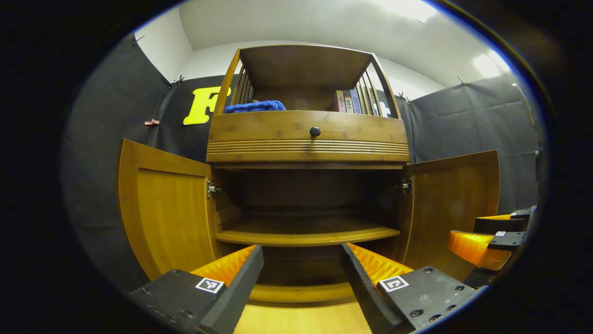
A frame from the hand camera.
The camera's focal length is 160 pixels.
Seen from the camera, the spot at (255, 222) lies at a depth of 567 mm.
From the spot at (207, 81) to the spot at (409, 92) it is 1789 mm.
The camera's distance to the spot at (346, 127) comes out to 379 mm.
The camera depth at the spot at (409, 92) is 1164 mm.
Measured from the camera, the spot at (189, 240) is 237 mm away.
Of the spot at (393, 83) and the spot at (207, 81), the one sitting further away is the spot at (393, 83).
The camera sees the spot at (207, 175) at a depth of 362 mm.
The segment joining the spot at (189, 240) and the spot at (207, 175) has a length of 187 mm.
